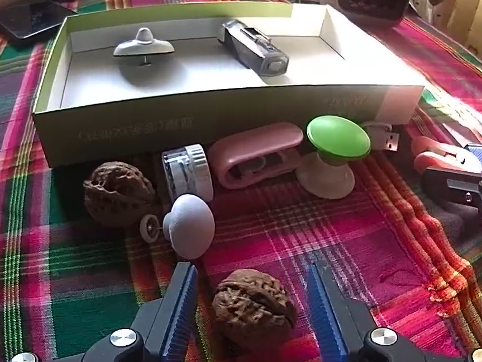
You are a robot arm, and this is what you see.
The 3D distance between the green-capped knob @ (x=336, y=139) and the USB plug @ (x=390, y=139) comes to 7 cm.
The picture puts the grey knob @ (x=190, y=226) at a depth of 13 cm.
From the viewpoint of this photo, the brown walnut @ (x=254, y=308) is 11 cm away.
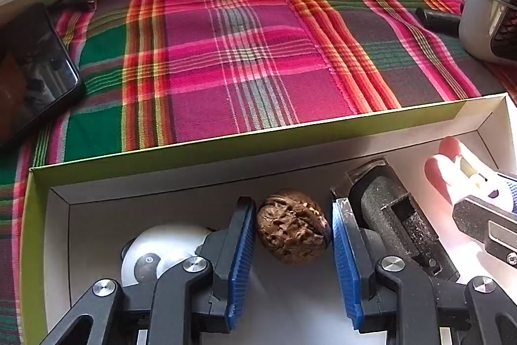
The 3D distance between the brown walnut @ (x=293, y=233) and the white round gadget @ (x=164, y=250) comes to 5 cm.
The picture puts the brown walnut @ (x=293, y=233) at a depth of 11 cm.
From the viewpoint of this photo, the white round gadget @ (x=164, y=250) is 9 cm away.
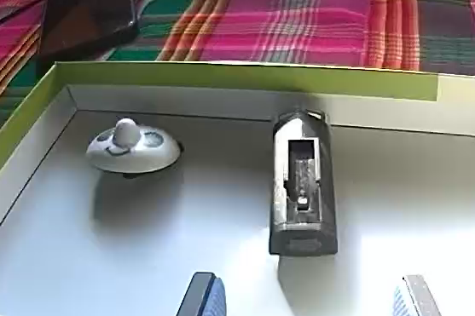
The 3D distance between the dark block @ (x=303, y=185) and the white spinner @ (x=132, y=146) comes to 9 cm.
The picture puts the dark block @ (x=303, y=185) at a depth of 21 cm.
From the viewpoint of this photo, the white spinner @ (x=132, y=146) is 23 cm away.
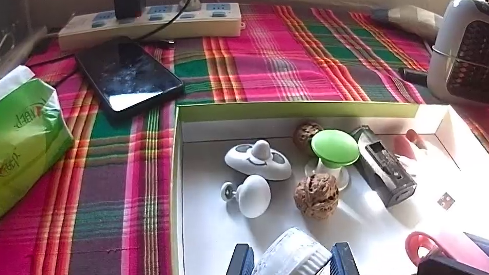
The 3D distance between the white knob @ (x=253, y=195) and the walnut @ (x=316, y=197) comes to 4 cm.
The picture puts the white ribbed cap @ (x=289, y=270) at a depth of 10 cm.
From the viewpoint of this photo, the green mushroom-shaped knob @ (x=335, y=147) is 21 cm away.
